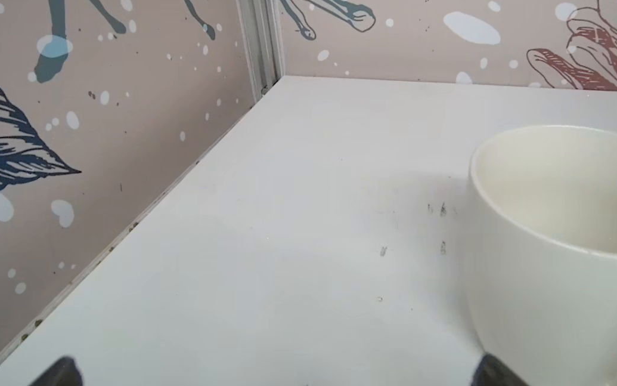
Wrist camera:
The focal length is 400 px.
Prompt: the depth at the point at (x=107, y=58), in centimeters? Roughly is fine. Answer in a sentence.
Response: From the lens, the point at (x=107, y=58) is about 35 cm away.

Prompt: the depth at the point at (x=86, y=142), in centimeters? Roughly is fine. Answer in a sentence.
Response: From the lens, the point at (x=86, y=142) is about 35 cm away.

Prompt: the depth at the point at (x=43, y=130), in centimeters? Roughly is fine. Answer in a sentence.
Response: From the lens, the point at (x=43, y=130) is about 31 cm away.

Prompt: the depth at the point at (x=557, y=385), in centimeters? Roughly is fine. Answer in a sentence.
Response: From the lens, the point at (x=557, y=385) is about 20 cm away.

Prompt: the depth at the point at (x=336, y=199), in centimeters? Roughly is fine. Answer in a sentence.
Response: From the lens, the point at (x=336, y=199) is about 34 cm away.

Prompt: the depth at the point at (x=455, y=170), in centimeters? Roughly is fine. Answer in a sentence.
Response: From the lens, the point at (x=455, y=170) is about 35 cm away.

